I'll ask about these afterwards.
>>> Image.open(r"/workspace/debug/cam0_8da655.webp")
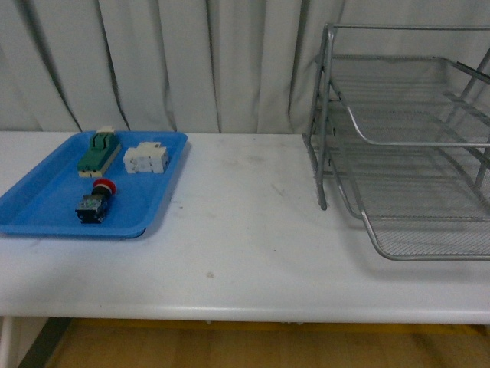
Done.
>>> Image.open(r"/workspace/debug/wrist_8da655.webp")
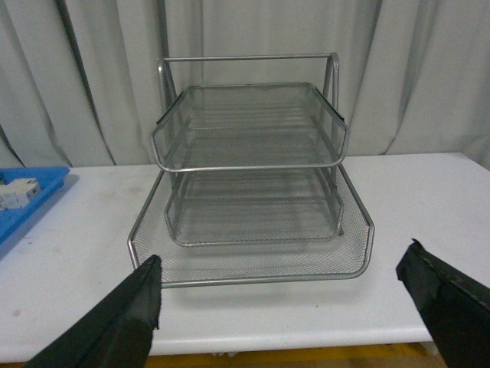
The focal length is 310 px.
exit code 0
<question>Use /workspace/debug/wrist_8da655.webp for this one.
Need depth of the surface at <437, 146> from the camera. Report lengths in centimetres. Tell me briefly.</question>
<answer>Roughly 73 cm from the viewpoint.</answer>
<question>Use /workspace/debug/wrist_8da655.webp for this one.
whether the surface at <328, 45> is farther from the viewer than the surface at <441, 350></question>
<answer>yes</answer>
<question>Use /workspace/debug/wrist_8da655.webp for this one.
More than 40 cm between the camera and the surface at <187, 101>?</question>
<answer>yes</answer>
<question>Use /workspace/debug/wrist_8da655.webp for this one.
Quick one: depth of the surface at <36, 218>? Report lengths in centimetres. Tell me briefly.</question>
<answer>57 cm, roughly.</answer>
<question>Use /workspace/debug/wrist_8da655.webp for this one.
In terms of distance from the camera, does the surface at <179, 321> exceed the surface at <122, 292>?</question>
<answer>yes</answer>
